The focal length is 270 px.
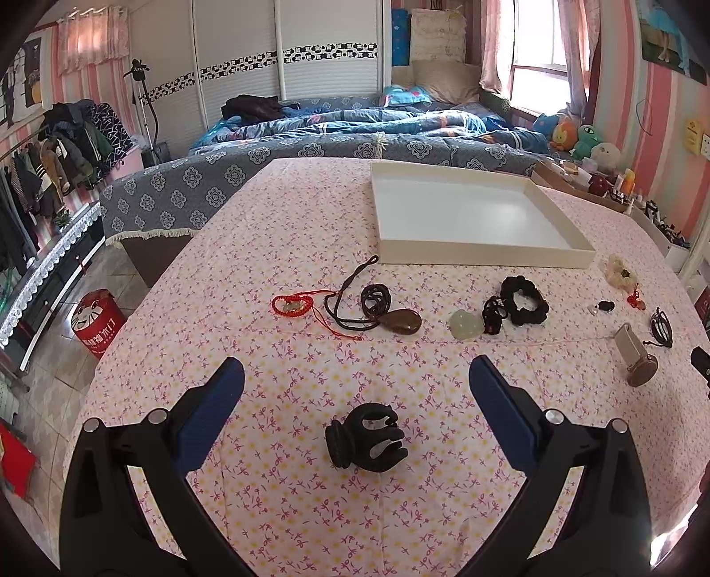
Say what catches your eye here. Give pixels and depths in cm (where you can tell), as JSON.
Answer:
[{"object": "black scrunchie", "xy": [524, 301], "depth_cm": 26.9}, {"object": "red cord bracelet", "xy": [291, 305]}, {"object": "red tin", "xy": [98, 322]}, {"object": "bed", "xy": [355, 133]}, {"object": "pale green stone", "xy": [464, 325], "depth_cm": 24.3}, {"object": "white tray", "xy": [479, 255], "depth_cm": 29.8}]

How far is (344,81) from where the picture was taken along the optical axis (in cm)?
214.0

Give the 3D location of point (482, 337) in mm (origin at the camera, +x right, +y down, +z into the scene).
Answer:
(120, 51, 238)

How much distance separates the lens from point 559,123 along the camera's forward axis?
1038 mm

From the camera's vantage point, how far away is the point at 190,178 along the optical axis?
82.4 centimetres

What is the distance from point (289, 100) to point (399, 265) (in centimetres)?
265.8

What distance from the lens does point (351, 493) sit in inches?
5.75

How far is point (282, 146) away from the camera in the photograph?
802 millimetres

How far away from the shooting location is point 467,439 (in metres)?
0.170

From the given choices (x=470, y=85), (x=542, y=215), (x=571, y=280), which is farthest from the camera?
(x=470, y=85)

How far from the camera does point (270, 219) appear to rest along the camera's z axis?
15.35 inches

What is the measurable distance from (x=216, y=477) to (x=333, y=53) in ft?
9.643

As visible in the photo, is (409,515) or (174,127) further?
(174,127)

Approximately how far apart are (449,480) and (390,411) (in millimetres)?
72

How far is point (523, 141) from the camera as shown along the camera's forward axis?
3.024ft

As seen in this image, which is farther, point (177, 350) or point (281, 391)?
point (177, 350)

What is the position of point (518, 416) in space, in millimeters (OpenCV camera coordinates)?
(52, 42, 68)

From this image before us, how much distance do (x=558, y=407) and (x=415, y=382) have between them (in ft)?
0.459
